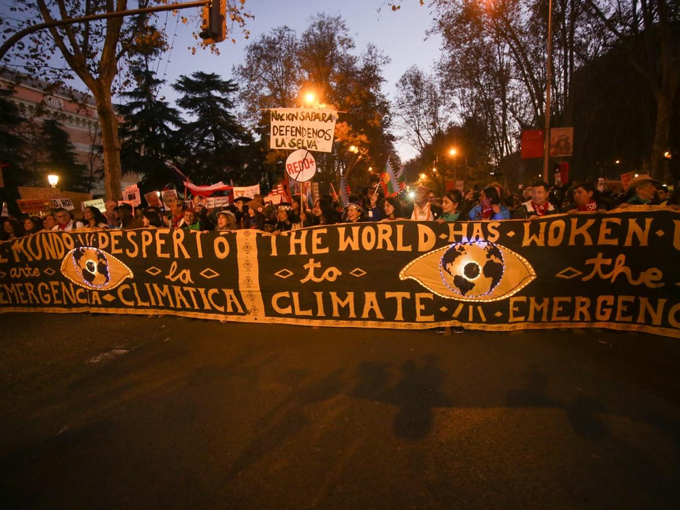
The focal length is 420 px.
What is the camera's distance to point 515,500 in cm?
230

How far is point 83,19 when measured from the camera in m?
8.08

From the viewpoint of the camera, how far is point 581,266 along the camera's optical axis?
4.63 m

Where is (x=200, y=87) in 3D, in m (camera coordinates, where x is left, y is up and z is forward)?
(11.56, 13.93, 34.88)

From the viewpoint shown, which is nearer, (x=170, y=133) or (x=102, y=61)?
(x=102, y=61)

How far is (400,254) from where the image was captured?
5.07 meters

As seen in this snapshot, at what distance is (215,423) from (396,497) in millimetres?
1520

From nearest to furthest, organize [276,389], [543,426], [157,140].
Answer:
1. [543,426]
2. [276,389]
3. [157,140]

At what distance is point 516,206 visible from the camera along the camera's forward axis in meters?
9.31

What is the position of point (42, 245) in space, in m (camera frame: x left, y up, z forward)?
(4.75, 0.15, 6.71)

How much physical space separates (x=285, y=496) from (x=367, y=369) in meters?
1.75

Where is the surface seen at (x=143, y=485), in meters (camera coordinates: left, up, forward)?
(1.20, -1.40, 2.56)

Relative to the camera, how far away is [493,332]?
15.9ft

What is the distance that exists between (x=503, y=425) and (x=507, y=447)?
0.89 feet

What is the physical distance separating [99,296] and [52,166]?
41462mm

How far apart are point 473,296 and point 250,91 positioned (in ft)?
95.3

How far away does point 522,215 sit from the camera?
6250 millimetres

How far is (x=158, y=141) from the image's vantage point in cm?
3313

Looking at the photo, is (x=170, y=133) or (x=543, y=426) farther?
(x=170, y=133)

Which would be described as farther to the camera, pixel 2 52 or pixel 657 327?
pixel 2 52

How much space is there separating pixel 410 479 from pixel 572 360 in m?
2.35

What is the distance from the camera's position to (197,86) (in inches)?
1371

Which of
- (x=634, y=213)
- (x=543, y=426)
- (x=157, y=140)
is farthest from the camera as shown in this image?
(x=157, y=140)
